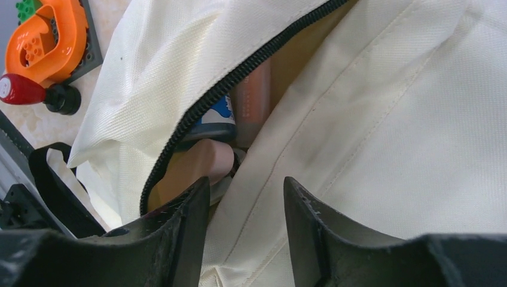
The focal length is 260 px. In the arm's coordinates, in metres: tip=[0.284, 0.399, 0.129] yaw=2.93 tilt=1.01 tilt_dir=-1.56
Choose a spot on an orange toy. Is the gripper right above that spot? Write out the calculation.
Orange toy: at (45, 39)
Going straight down, the gripper lands at: (249, 180)
Gap right in the picture ≈ -0.321 m
Gap up in the picture ≈ 0.182 m
Picture right, in the arm's axes = (cos(yaw), sin(yaw)) = (cos(2.93), sin(2.93)) = (-0.978, 0.210)
Picture up, in the arm's axes = (-sin(yaw), cos(yaw)) = (-0.210, -0.978)
Move = gap right × picture right + gap up × picture up = -0.321 × (-0.978, 0.210) + 0.182 × (-0.210, -0.978) = (0.276, -0.245) m
Goal = tip + move = (0.284, 0.399) + (0.276, -0.245) = (0.560, 0.154) m
Length of the move = √(0.276² + (-0.245)²) = 0.369 m
Lined up (within 0.02 m)? 0.369 ≥ 0.02, so no
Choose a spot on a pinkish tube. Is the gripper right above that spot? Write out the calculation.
Pinkish tube: at (251, 101)
Going straight down, the gripper lands at: (249, 180)
Gap right in the picture ≈ -0.004 m
Gap up in the picture ≈ 0.052 m
Picture right, in the arm's axes = (cos(yaw), sin(yaw)) = (cos(2.93), sin(2.93)) = (-0.978, 0.210)
Picture up, in the arm's axes = (-sin(yaw), cos(yaw)) = (-0.210, -0.978)
Move = gap right × picture right + gap up × picture up = -0.004 × (-0.978, 0.210) + 0.052 × (-0.210, -0.978) = (-0.007, -0.052) m
Goal = tip + move = (0.284, 0.399) + (-0.007, -0.052) = (0.277, 0.347) m
Length of the move = √((-0.007)² + (-0.052)²) = 0.052 m
Lined up (within 0.02 m)? 0.052 ≥ 0.02, so no
